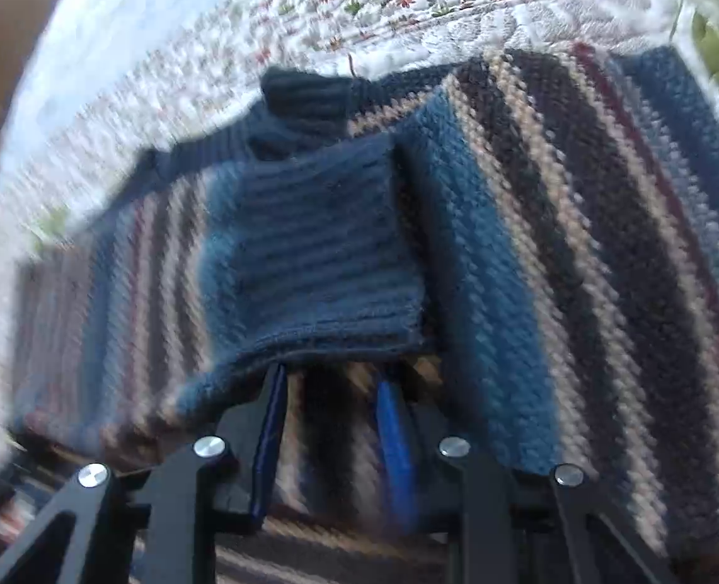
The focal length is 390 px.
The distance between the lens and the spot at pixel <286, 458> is 12.2 centimeters.
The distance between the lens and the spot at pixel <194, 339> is 14.4 centimeters.
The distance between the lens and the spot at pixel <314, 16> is 20.4 centimeters.
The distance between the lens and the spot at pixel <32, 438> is 20.6 centimeters.
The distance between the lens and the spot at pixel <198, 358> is 14.1 centimeters.
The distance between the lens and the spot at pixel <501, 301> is 10.5 centimeters.
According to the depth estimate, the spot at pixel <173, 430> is 13.8 centimeters from the camera.
